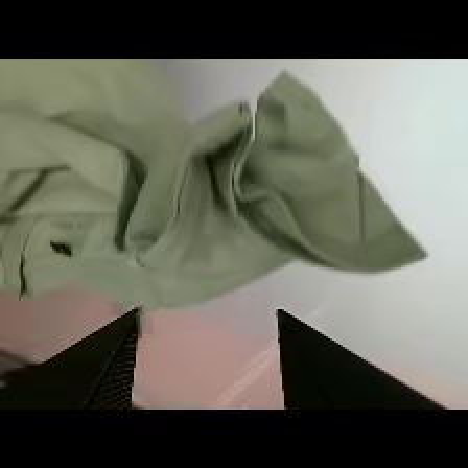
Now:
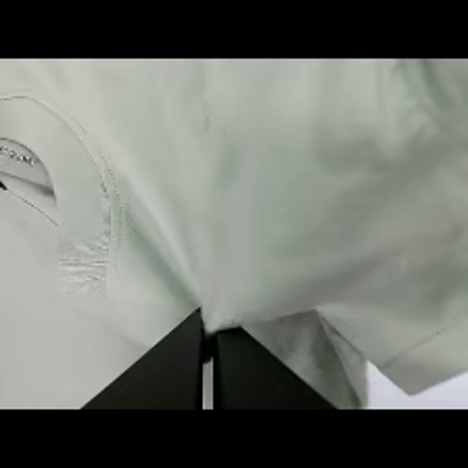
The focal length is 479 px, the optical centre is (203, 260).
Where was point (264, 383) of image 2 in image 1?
on the gripper
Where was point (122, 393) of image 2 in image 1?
on the gripper
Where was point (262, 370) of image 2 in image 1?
on the gripper
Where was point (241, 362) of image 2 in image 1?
on the gripper
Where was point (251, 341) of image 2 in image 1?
on the gripper
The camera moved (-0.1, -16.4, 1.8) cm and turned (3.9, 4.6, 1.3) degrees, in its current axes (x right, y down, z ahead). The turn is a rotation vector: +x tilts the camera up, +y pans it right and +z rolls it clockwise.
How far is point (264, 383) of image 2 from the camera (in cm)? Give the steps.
Same point in image 1: it moves with the camera, so can't triangulate
Estimated depth ≈ 11.1 cm
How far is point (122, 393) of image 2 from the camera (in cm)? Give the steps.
Same point in image 1: it moves with the camera, so can't triangulate
Estimated depth ≈ 10.4 cm
